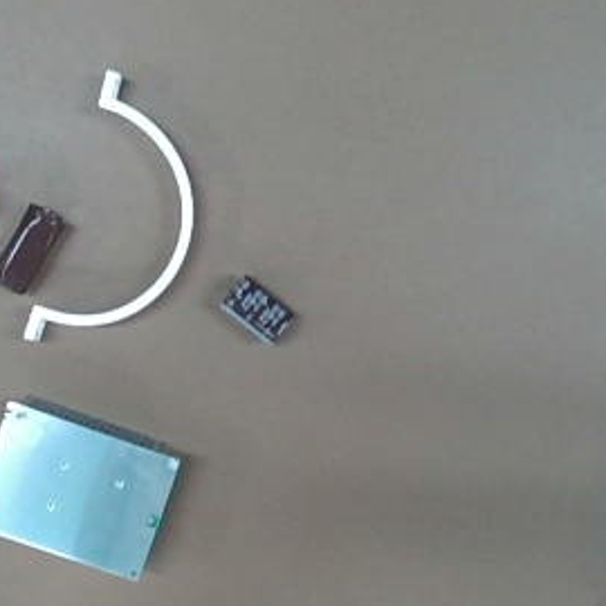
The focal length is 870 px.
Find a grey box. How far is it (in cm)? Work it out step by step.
Pixel: (79, 485)
Edges: (54, 552), (98, 420)
Size in pixels = sqrt((98 - 54)**2 + (552 - 420)**2) = 139 px
Physical size ~ 10.2 cm
Distance from the camera = focal length * physical size / size in pixels = 870 * 10.2 / 139 = 63.8 cm
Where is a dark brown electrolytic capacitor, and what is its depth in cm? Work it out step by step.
Pixel: (39, 232)
Edges: (4, 287), (51, 211)
Size in pixels = sqrt((51 - 4)**2 + (287 - 211)**2) = 89 px
Physical size ~ 6.4 cm
Distance from the camera = focal length * physical size / size in pixels = 870 * 6.4 / 89 = 62.6 cm
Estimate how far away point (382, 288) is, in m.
0.638
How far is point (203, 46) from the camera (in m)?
0.615
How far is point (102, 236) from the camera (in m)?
0.637
